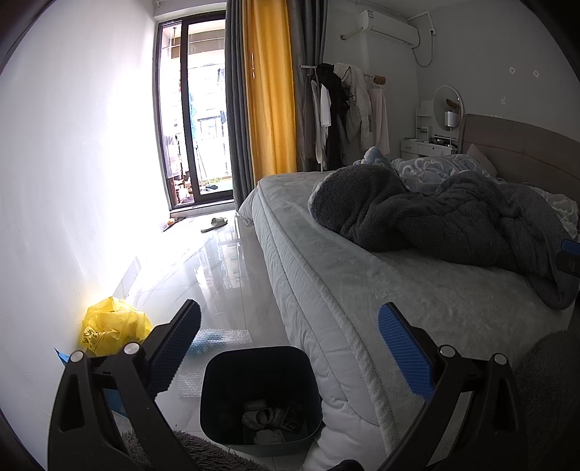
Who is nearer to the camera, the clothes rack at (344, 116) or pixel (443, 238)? Pixel (443, 238)
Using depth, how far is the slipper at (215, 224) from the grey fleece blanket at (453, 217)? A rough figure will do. Approximately 1734 millimetres
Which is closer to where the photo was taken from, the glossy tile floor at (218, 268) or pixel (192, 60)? The glossy tile floor at (218, 268)
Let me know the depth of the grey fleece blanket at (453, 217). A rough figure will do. Approximately 439 millimetres
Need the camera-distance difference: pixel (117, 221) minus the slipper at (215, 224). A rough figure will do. Approximately -758 millimetres
